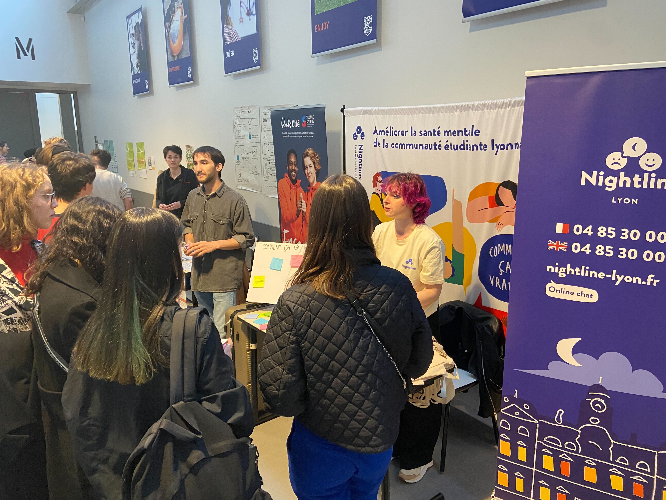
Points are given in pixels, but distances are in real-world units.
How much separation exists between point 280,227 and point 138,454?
332cm

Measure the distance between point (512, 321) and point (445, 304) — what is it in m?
0.86

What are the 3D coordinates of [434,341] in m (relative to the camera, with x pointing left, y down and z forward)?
(-0.50, 0.45, 2.26)

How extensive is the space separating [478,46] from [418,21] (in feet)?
1.69

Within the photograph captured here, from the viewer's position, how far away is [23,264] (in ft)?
5.39

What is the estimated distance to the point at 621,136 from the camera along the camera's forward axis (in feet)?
5.03

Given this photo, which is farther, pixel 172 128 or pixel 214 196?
pixel 172 128

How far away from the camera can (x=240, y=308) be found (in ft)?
9.42

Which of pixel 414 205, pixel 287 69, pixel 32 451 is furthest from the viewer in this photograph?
pixel 287 69

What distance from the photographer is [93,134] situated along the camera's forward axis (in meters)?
9.03

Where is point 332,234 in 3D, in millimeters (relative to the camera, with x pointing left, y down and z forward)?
(1, -47, 1342)

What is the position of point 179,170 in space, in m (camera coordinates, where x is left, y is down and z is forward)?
(1.60, -0.83, 4.75)

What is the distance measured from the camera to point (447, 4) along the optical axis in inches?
105

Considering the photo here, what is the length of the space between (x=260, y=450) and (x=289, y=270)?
1.06 m

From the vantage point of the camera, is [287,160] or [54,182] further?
[287,160]

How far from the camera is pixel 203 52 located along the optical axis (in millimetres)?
5141

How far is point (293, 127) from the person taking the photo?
358 centimetres

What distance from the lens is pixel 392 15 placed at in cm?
302

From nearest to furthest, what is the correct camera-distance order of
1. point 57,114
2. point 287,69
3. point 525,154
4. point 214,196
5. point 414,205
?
point 525,154 → point 414,205 → point 214,196 → point 287,69 → point 57,114

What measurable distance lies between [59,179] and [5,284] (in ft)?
3.32

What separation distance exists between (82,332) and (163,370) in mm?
245

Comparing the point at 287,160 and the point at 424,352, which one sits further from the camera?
the point at 287,160

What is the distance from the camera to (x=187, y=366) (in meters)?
1.09
